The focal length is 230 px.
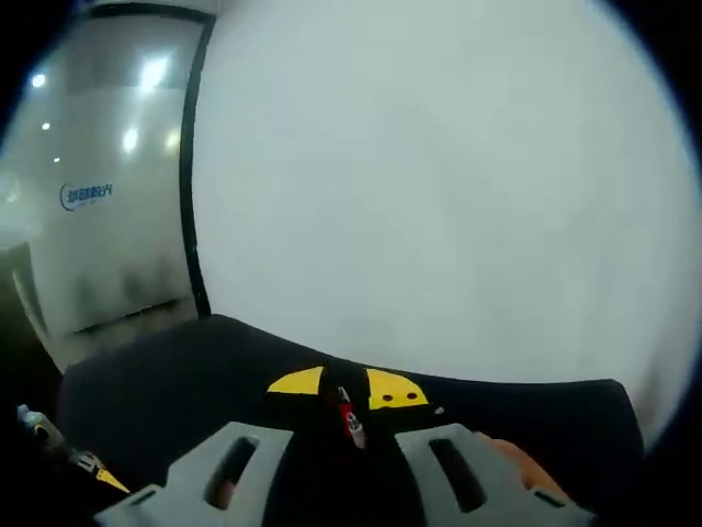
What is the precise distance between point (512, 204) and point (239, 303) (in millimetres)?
721

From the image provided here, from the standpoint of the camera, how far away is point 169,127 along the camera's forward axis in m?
0.60

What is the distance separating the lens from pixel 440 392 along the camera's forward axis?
1.064ft

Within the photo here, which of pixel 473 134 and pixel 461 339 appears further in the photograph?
pixel 461 339

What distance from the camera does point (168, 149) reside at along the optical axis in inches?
24.55

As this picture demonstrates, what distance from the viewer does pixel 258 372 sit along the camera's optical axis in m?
0.41

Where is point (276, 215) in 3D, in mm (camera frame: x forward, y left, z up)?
(492, 158, 104)

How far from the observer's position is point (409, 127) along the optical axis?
1.022 ft

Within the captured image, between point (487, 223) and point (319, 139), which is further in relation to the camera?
point (319, 139)

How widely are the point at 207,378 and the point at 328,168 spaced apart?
0.48m

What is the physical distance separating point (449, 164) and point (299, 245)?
32.3 cm

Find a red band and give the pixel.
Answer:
(349, 417)

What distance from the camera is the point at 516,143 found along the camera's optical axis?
23.5cm

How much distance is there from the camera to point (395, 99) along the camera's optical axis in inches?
12.16

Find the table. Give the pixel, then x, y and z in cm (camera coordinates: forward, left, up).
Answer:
(176, 373), at (37.1, 38.6, -24.9)

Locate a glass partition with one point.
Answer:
(99,187)

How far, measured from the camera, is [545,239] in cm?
24.3

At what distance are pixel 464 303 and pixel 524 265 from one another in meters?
0.11

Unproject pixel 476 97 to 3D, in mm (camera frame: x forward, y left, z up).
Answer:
(243, -192, 248)
